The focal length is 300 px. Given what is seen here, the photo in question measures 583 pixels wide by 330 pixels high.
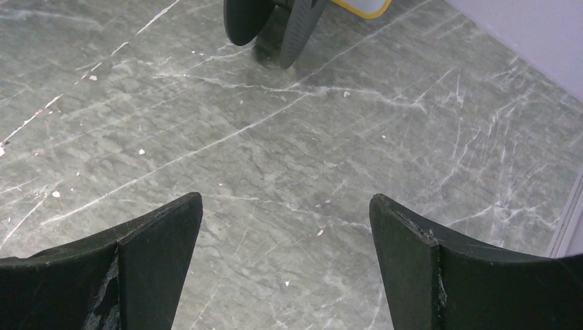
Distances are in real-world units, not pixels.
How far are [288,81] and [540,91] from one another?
1.310 feet

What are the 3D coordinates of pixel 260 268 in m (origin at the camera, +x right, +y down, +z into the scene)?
(-0.040, 0.116, 0.330)

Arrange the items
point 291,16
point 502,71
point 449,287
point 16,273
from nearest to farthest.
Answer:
point 16,273
point 449,287
point 291,16
point 502,71

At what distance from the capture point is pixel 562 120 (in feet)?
1.496

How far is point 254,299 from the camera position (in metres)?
0.321

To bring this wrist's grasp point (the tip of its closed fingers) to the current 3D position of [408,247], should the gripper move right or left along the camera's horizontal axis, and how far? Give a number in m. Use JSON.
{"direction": "right", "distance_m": 0.042}

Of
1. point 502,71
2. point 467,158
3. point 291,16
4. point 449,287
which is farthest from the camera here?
point 502,71

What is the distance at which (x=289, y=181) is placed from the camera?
36.2 cm

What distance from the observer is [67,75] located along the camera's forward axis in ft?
1.154

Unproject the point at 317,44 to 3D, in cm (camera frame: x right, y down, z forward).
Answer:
(3.0, -16.9, 42.1)

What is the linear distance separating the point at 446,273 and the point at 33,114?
43.3 centimetres

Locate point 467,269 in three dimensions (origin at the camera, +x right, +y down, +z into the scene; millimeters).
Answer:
(37, 23, 64)

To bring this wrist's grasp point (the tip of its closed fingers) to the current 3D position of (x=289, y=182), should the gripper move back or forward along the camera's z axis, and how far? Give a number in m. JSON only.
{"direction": "forward", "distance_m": 0.212}

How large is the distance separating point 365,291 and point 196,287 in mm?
188

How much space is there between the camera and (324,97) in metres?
0.400

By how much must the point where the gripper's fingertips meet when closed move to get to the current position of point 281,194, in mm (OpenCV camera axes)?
(-13, 19, 207)

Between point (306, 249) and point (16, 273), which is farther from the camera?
point (306, 249)

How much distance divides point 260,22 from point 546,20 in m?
0.410

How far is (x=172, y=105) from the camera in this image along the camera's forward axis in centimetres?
36.3

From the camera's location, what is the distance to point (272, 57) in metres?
0.404

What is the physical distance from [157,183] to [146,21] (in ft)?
0.715

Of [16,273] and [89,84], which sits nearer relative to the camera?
[16,273]

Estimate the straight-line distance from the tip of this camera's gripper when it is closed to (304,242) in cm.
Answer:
21.0

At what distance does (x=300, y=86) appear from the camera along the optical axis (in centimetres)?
39.8

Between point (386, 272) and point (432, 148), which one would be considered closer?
point (386, 272)

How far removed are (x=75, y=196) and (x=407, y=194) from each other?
386 mm

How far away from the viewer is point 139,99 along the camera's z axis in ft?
1.176
